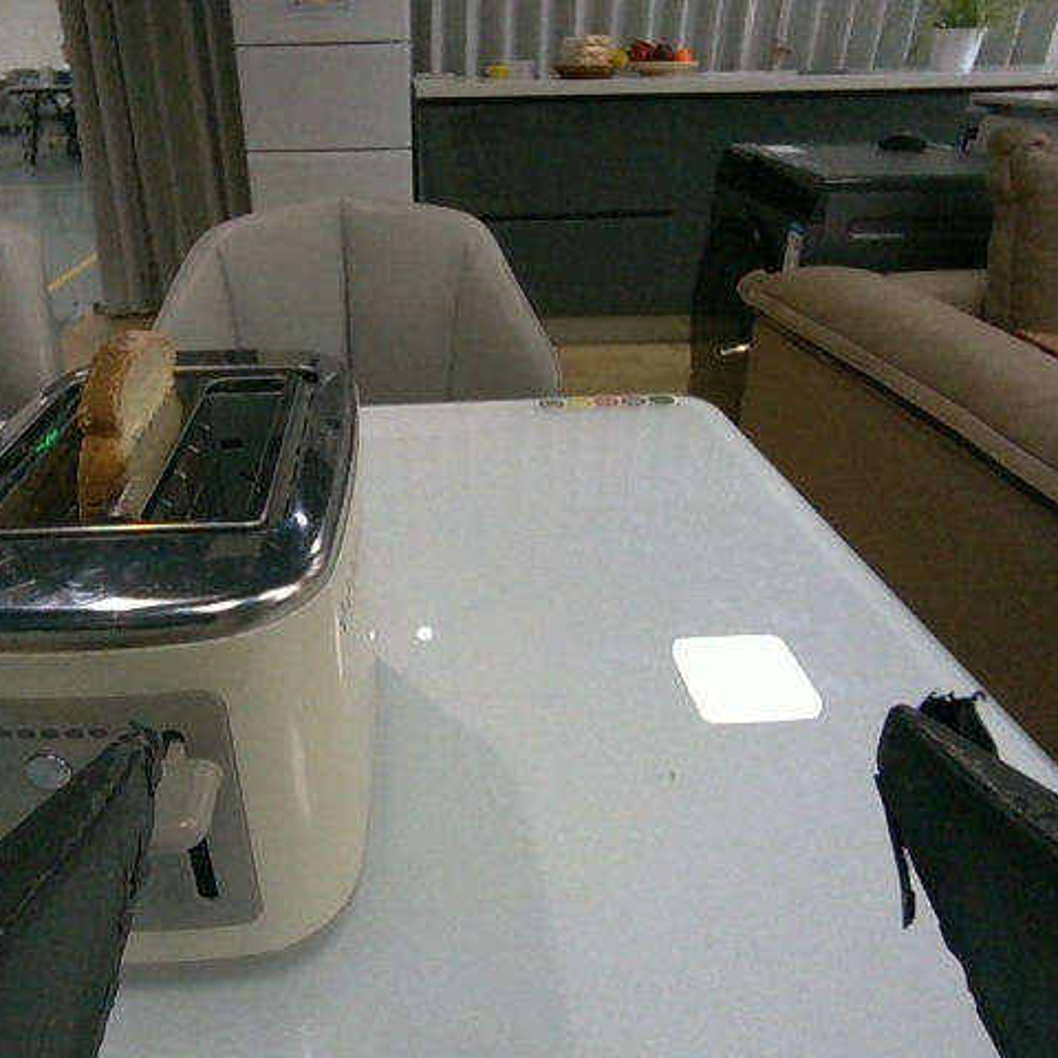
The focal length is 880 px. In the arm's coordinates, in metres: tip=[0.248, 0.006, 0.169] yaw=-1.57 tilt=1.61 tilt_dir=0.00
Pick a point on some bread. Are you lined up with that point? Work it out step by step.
Bread: at (126, 422)
Going straight down, the gripper lands: below the image
Gap right in the image ≈ -0.119 m
Gap up in the image ≈ 0.243 m
Image right, in the arm's axes = (cos(yaw), sin(yaw)) = (cos(-1.57), sin(-1.57)) = (0.001, -1.000)
Image up, in the arm's axes = (-sin(yaw), cos(yaw)) = (1.000, 0.001)
Move = gap right * image right + gap up * image up = -0.119 * (0.001, -1.000) + 0.243 * (1.000, 0.001) = (0.243, 0.119) m
Goal = tip + move = (0.248, 0.006) + (0.243, 0.119) = (0.491, 0.125) m
Length of the move = sqrt(0.243^2 + 0.119^2) = 0.271 m
Lined up (within 0.02 m)? 0.271 >= 0.02, so no
